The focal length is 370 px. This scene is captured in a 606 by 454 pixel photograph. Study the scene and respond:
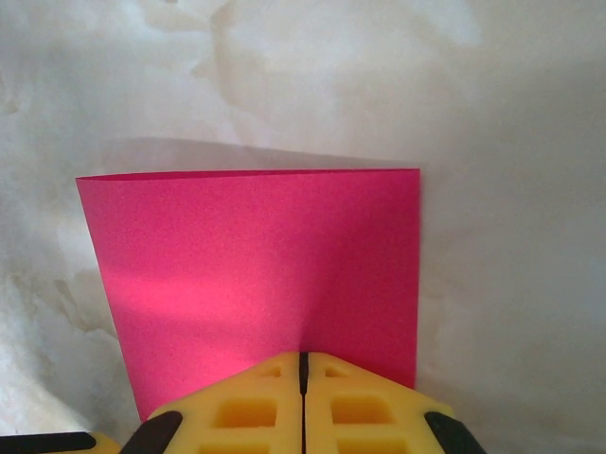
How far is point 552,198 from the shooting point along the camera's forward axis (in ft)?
0.202

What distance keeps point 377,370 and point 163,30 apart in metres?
0.098

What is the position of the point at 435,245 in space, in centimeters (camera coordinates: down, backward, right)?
(0.3, -7.3, 2.6)

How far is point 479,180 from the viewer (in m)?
0.066

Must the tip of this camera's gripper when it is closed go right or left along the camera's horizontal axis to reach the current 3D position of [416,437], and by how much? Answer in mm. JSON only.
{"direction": "right", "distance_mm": 17}

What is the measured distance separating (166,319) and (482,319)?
87mm

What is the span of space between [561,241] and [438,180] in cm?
2.3

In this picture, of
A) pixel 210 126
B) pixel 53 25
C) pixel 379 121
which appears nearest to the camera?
pixel 379 121

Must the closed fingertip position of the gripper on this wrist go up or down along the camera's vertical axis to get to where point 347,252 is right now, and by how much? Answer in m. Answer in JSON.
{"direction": "up", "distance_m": 0.031}

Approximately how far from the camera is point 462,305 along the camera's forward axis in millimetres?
73

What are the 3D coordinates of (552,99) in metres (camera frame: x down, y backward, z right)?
(-0.021, -0.059, 0.040)

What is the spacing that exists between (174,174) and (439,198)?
0.067 meters

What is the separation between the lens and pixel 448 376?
0.077 m

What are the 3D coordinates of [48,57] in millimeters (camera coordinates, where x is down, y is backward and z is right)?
(-56, -118, -82)

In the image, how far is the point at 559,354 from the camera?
0.066m

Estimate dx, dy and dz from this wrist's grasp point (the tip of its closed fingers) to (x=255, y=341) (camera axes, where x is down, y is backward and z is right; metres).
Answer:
(-0.006, -0.005, -0.013)

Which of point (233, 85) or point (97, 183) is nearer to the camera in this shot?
point (233, 85)

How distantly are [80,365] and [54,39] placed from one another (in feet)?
0.402

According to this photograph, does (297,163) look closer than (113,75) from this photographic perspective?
Yes

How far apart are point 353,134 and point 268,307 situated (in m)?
0.047

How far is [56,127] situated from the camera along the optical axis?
124mm

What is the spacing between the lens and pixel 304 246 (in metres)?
0.084

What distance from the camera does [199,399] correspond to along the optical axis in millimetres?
68

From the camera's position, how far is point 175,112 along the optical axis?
97 millimetres

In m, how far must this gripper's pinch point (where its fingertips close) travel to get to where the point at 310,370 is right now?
0.016

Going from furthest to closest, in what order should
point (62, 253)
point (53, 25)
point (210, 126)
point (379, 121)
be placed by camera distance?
point (62, 253), point (53, 25), point (210, 126), point (379, 121)
